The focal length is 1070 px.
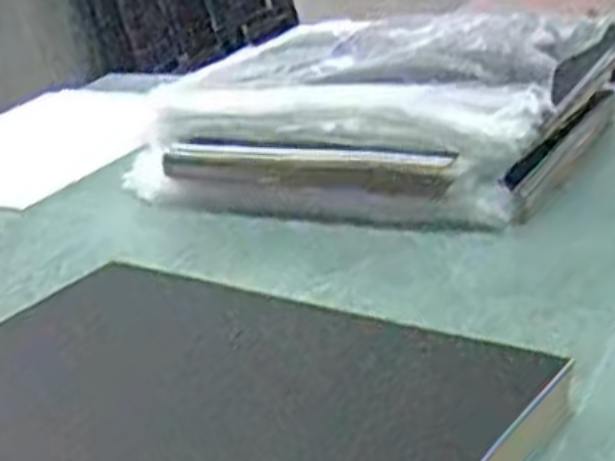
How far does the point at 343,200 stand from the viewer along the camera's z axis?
1.246 metres

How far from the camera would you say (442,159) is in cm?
113.7

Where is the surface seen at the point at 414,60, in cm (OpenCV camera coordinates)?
(12.0, -19.2, 120.8)

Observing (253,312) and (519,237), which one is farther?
(519,237)

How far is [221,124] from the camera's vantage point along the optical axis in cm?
132.5

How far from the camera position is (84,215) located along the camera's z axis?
55.72 inches

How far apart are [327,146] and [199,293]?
0.268 metres

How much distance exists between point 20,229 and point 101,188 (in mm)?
118

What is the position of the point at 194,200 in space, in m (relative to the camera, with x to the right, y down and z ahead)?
(-0.143, -0.038, 1.358)

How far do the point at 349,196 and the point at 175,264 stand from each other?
28.9 cm

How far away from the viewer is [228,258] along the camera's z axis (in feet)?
4.481

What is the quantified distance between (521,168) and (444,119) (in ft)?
0.331

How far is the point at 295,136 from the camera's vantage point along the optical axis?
1262mm

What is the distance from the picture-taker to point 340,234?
1.270m

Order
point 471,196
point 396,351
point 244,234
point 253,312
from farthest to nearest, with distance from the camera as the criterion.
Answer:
point 244,234 > point 471,196 > point 253,312 > point 396,351

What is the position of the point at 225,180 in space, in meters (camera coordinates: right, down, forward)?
(-0.102, -0.063, 1.330)

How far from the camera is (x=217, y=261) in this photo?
4.521 feet

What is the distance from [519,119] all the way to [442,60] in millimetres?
124

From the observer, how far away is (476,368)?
883 mm

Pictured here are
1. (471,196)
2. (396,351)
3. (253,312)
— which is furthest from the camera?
(471,196)

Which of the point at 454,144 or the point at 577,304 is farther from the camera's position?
the point at 454,144

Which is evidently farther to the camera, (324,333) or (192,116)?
(192,116)

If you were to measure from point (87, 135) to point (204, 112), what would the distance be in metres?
0.192
